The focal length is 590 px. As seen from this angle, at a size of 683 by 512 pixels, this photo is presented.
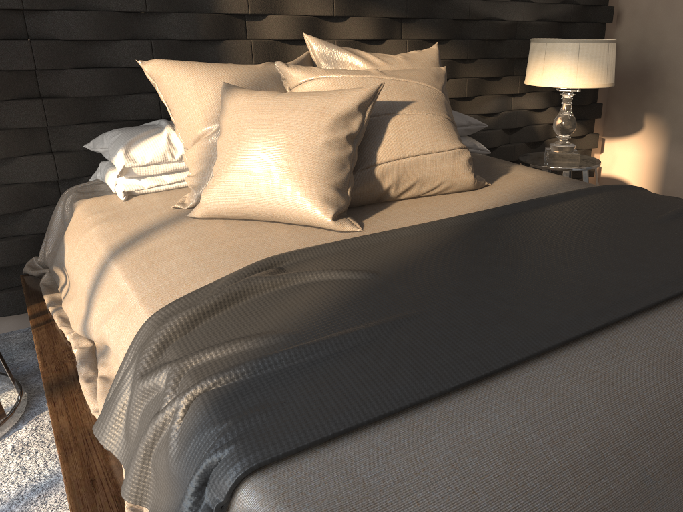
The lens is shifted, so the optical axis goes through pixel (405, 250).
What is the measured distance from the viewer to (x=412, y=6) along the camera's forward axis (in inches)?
113

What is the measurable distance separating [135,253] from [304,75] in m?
0.77

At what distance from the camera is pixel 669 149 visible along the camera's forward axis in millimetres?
3741

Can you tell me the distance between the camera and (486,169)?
233cm

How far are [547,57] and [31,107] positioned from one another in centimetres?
225

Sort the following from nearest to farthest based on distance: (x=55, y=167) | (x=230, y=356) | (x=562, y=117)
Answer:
1. (x=230, y=356)
2. (x=55, y=167)
3. (x=562, y=117)

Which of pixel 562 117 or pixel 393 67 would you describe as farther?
pixel 562 117

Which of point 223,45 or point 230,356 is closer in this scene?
point 230,356

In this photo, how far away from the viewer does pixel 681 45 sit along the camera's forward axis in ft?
11.6

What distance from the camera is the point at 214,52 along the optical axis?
7.97ft

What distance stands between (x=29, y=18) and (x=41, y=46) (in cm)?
10

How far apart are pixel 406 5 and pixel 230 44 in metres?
0.90

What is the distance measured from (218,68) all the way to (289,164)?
588 mm

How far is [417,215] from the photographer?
1749mm

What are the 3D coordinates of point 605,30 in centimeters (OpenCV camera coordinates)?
(131, -144, 385)

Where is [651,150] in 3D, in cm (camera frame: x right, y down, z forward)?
(161, -66, 385)

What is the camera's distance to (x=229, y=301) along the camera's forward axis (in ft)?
3.83

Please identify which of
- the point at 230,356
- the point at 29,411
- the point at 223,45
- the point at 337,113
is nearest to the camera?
the point at 230,356

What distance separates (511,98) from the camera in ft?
11.4

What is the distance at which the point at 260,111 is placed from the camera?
1655mm

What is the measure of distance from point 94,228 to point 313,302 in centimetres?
100

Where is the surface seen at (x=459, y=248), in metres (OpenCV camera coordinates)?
(0.13, 0.00, 1.43)
